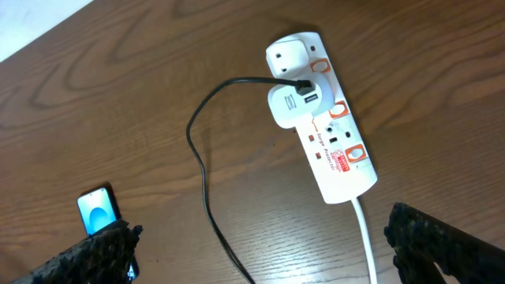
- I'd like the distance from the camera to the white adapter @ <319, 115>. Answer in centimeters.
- 29.8 cm.
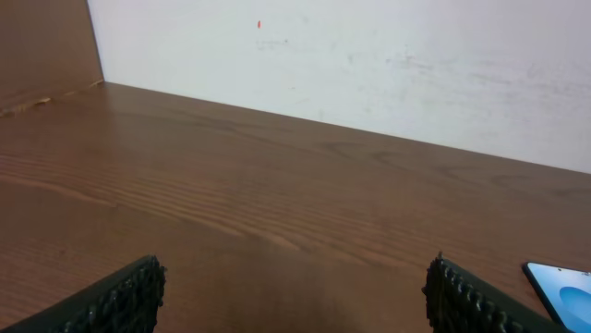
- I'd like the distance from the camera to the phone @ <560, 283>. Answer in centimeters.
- 31.5 cm.
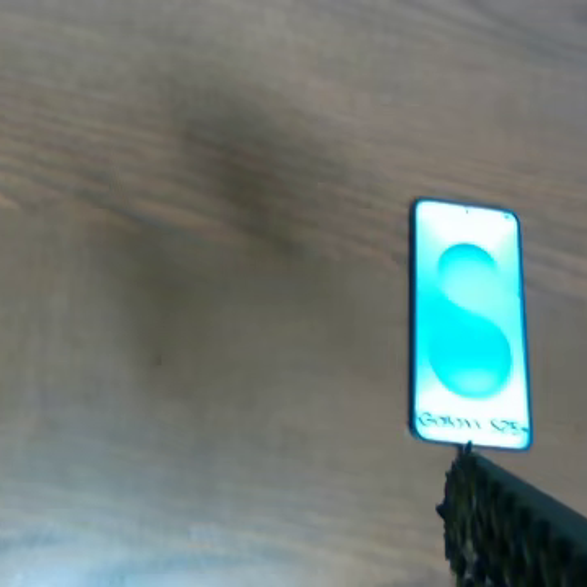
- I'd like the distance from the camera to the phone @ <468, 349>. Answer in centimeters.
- 33.1 cm.
